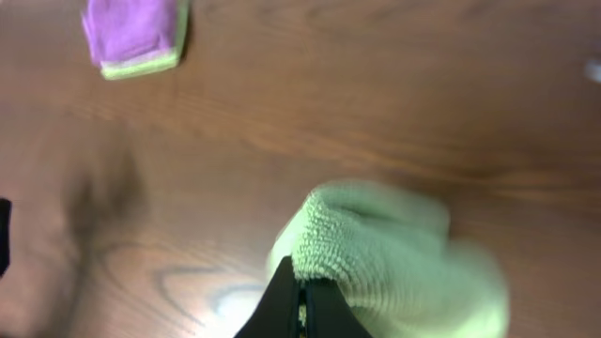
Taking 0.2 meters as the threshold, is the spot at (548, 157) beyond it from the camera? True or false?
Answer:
True.
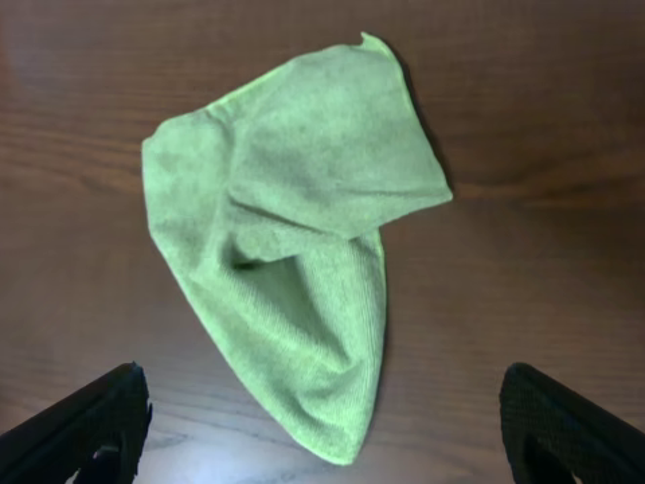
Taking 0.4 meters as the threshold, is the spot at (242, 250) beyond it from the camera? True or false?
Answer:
False.
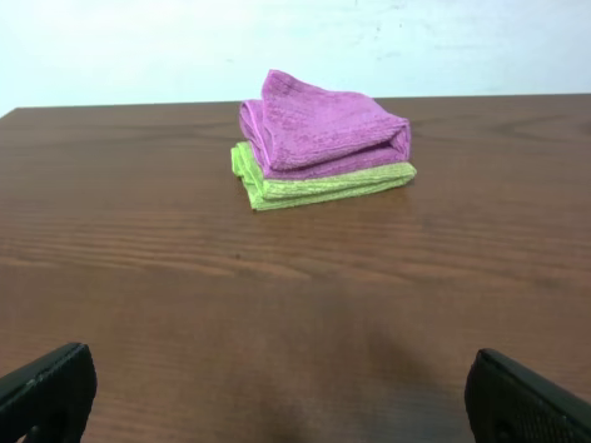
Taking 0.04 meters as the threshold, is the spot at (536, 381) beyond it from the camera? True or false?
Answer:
True.
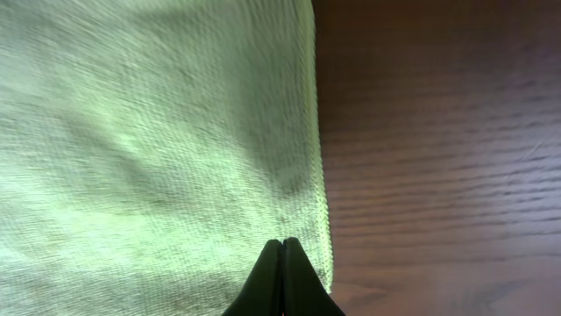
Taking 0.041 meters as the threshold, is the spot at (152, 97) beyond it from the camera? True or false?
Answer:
True.
